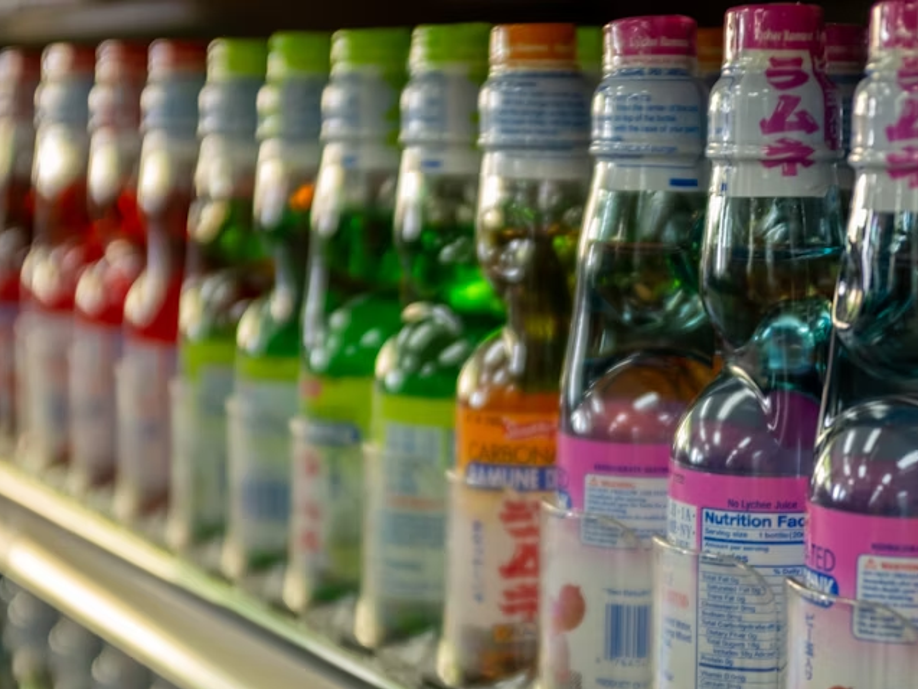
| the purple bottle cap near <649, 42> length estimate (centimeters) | 2.7 |
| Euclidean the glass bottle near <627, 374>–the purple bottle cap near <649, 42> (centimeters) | 10.0 |
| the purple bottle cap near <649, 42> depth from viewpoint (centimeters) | 69.6 |
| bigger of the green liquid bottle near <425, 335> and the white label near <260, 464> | green liquid bottle |
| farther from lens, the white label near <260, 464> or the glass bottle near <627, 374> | white label |
